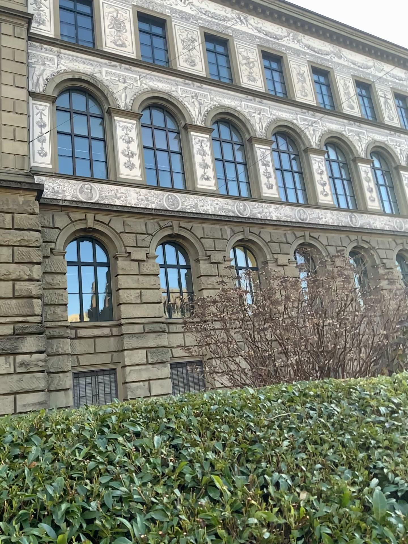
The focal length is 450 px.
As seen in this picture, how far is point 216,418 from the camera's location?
1925 mm

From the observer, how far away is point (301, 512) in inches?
54.1

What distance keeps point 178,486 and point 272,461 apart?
0.39 m

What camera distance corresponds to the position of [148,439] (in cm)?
168

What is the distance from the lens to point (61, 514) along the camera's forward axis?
1257 mm

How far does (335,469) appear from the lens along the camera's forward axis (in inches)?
63.2

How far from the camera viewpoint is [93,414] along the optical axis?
6.14 ft

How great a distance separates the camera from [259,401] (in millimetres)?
2174

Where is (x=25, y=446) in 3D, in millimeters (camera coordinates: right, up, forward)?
(-602, -610, 1530)

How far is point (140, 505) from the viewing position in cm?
131

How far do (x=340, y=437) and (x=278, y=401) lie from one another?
40 centimetres

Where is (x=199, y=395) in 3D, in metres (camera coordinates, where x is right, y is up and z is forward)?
(-0.02, -0.65, 2.27)

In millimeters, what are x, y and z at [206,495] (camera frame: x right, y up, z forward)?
(10, -719, 1417)

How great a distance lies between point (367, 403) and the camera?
2.19m
